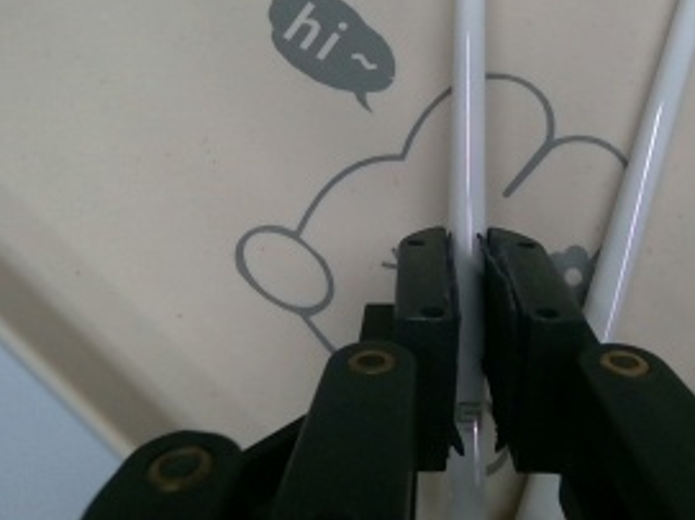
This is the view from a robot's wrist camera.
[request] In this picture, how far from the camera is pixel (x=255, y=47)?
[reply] 12.4 centimeters.
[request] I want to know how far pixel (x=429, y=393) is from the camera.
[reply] 7.7 centimeters.
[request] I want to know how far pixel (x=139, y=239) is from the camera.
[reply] 11.9 centimeters.
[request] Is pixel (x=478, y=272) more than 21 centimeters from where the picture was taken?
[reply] No.
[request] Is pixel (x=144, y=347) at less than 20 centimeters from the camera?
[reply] Yes.
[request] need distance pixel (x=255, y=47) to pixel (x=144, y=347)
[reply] 6.7 centimeters.
